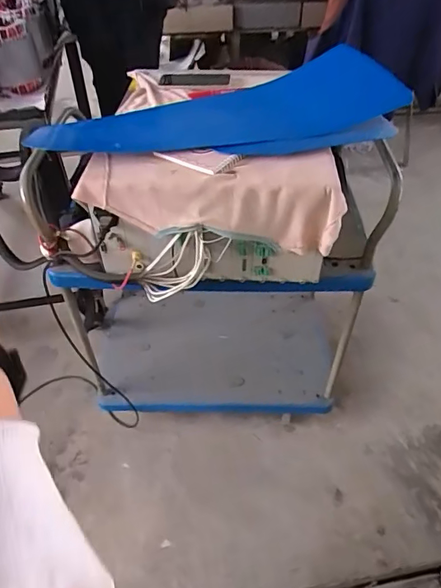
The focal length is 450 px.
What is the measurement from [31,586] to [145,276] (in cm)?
74.8

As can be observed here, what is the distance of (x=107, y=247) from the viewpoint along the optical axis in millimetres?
868

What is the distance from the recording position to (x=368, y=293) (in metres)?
1.81

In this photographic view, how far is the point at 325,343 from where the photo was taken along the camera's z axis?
4.763ft

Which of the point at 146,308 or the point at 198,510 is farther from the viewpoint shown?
the point at 146,308

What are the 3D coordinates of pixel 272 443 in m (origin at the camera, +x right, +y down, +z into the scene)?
(0.159, 0.459, 1.381)

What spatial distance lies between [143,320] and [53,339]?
35.1 centimetres

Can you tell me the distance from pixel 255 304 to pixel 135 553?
828 mm

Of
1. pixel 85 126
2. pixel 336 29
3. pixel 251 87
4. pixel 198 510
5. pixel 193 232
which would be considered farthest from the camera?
pixel 336 29

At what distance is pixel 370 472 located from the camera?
4.364 feet

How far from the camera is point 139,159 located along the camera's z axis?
2.625 feet

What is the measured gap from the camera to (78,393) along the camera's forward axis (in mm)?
1525

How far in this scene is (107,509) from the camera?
1244mm

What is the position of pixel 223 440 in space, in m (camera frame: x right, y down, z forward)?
(0.008, 0.448, 1.380)

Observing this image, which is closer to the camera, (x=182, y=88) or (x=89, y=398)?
(x=182, y=88)

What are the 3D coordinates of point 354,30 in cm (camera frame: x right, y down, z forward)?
(65.4, -128.5, 219.8)

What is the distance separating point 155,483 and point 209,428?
0.722 feet

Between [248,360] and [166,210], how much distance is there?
771 mm

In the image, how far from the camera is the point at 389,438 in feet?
4.49

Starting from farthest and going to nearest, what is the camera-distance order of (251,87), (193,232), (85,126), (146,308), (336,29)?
1. (336,29)
2. (146,308)
3. (251,87)
4. (85,126)
5. (193,232)

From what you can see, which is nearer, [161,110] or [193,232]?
[193,232]

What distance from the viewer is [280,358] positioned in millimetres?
1435

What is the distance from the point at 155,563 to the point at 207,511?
0.615 feet
